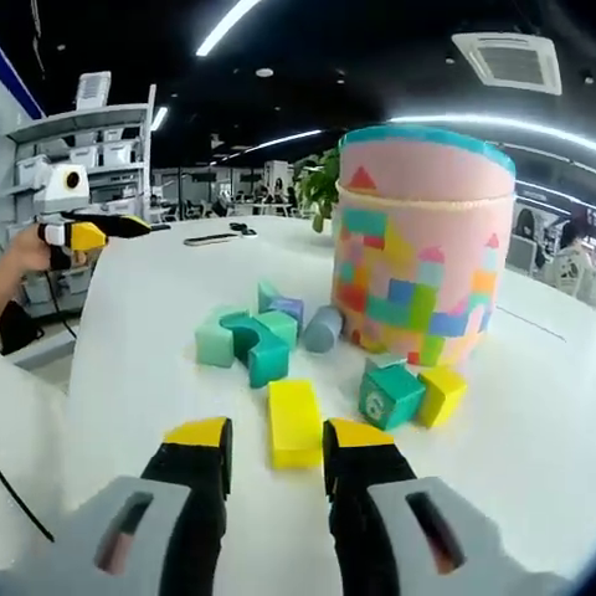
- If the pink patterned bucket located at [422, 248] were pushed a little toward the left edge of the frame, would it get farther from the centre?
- no
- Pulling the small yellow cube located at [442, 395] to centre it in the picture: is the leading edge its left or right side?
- left
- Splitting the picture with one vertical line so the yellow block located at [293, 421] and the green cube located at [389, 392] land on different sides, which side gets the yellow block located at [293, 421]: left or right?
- left
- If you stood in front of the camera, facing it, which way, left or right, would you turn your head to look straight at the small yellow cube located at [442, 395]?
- left
